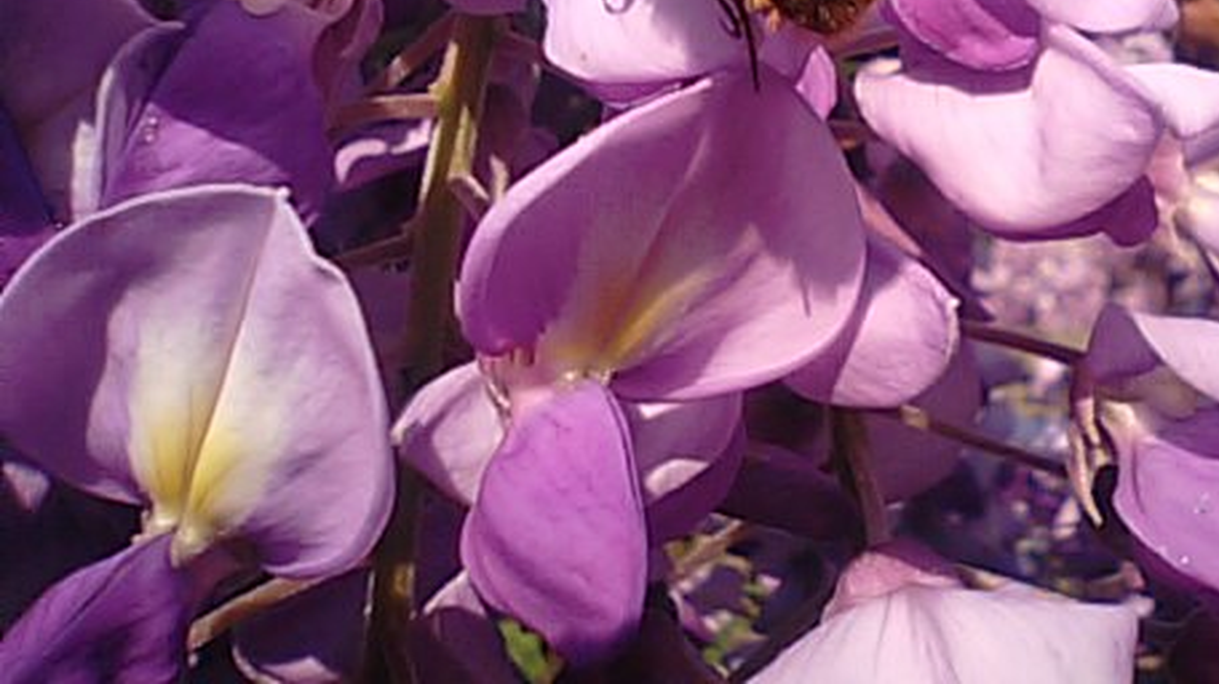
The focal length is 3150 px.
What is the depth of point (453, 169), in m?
0.14
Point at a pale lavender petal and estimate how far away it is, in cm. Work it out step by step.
Position in the image: (672, 247)
Endpoints: (458, 311), (854, 193)
Size in the image = sqrt((854 - 458)**2 + (311 - 193)**2) = 413 px
Actual size ~ 1.8 cm
Depth = focal length * actual size / size in the image = 3150 * 1.8 / 413 = 13.7 cm
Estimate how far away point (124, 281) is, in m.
0.13
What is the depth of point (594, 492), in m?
0.13
